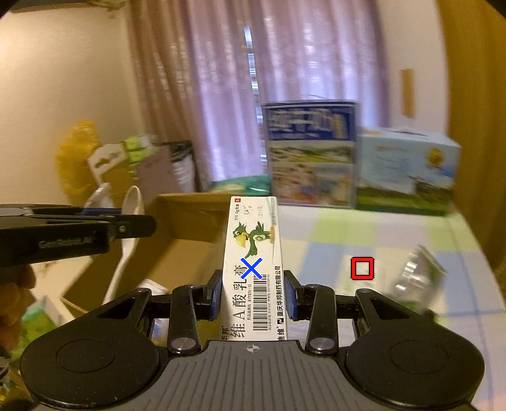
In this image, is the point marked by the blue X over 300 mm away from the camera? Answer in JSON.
{"answer": false}
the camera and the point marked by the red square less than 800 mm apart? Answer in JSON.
{"answer": true}
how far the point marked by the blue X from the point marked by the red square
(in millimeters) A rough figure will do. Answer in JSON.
{"answer_mm": 320}
